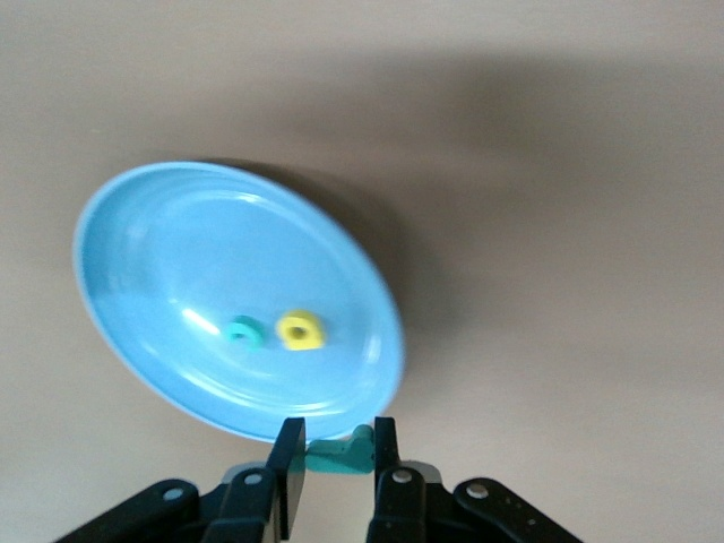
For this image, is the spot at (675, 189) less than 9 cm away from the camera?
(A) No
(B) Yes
(A)
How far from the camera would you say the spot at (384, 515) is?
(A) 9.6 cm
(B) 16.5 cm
(A)
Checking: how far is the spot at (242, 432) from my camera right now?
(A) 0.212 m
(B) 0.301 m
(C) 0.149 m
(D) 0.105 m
(B)
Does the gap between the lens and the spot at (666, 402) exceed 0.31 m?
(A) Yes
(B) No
(B)
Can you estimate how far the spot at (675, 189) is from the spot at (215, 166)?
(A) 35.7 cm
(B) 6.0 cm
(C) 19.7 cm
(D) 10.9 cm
(C)
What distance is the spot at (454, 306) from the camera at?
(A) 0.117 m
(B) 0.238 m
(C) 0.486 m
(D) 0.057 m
(B)
